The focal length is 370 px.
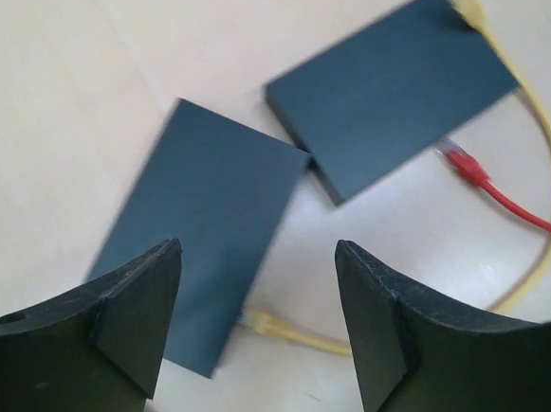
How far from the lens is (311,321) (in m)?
0.255

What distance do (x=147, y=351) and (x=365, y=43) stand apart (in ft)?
0.801

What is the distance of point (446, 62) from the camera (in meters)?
0.263

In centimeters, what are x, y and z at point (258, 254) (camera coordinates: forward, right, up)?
(23.8, -1.1, -3.1)

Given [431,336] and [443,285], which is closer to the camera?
[431,336]

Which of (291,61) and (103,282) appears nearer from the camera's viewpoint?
(103,282)

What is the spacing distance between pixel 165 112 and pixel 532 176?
0.916 feet

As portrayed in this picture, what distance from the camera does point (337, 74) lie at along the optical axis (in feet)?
0.851

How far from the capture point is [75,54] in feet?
0.913

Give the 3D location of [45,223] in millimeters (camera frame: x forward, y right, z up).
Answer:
(258, -162, -13)

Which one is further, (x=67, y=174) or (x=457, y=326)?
(x=67, y=174)

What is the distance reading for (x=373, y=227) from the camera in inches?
10.53

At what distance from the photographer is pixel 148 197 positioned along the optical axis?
241 mm

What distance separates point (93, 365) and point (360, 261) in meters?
0.077

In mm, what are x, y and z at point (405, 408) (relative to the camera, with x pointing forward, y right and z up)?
(76, 27, -42)

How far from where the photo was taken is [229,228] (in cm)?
24.0

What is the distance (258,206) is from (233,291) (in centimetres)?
5.6

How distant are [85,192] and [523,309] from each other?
32.3 cm

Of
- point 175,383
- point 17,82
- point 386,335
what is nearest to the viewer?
point 386,335

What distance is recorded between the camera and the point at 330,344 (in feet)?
0.825

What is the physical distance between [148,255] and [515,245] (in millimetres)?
262

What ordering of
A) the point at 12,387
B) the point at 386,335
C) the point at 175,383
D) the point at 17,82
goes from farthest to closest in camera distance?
the point at 17,82 > the point at 175,383 > the point at 386,335 > the point at 12,387

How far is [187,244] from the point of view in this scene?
0.238 meters
